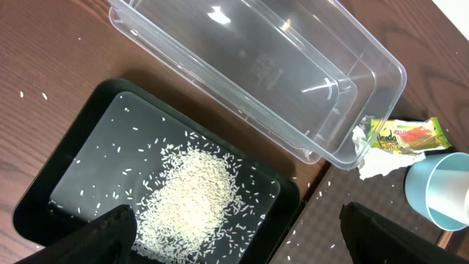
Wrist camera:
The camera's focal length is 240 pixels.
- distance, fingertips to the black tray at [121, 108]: 23.7cm
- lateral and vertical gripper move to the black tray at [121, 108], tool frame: left 13.5cm; down 2.6cm
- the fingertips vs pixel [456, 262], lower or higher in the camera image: higher
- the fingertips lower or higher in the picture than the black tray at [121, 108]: lower
